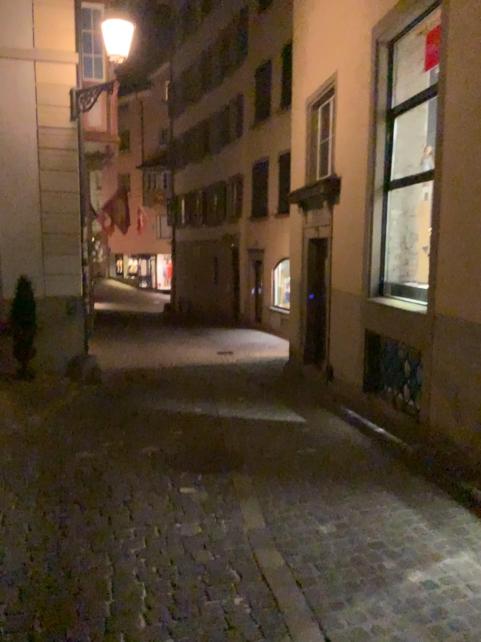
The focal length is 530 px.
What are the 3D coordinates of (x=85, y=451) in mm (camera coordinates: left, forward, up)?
(1419, 4910, -1263)

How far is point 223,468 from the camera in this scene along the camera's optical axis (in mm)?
4578

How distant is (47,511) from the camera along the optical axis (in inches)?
142

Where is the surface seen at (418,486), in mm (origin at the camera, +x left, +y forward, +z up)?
(-1372, 4094, -1322)

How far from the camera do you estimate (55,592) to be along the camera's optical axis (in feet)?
8.81

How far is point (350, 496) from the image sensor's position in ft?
12.8

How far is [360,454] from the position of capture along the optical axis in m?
4.86

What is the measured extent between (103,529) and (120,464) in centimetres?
127

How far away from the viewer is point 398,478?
14.0 feet

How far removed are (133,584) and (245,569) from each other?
0.62 metres

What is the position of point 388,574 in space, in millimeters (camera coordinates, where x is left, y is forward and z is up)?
(-806, 2891, -1409)

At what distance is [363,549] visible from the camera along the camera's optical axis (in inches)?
124

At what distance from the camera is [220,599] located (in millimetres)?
2666

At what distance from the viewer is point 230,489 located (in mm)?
4121
